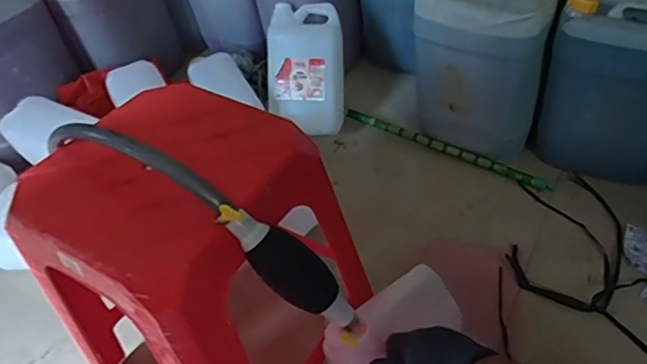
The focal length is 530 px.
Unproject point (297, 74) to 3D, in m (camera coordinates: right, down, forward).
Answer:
(-0.055, -0.264, 1.312)

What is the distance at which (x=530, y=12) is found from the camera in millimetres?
962

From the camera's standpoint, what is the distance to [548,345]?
3.026 feet

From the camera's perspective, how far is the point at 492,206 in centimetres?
114.7

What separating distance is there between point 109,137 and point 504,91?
78.3cm

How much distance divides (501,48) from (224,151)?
2.008 feet

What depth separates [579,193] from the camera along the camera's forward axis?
1139 millimetres

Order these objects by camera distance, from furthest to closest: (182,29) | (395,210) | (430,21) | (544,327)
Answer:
1. (182,29)
2. (395,210)
3. (430,21)
4. (544,327)

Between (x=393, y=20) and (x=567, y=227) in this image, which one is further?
(x=393, y=20)

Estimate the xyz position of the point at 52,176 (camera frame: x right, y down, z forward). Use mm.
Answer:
(-319, -9, 699)

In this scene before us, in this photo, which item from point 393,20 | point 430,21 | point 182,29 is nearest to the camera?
point 430,21

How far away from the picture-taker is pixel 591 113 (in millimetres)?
1068

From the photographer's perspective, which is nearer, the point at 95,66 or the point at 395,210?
the point at 395,210

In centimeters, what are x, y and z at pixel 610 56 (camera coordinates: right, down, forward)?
(55.4, -24.3, 94.4)

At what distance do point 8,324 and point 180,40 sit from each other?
93.7 cm

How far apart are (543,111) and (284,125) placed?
0.691m

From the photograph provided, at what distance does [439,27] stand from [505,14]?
136mm

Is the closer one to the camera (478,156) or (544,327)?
(544,327)

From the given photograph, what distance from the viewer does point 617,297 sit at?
939 millimetres

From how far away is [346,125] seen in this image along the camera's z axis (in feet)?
4.509

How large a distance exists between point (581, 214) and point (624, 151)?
0.187m

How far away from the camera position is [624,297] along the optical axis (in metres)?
0.938

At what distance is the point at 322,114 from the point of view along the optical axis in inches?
52.33
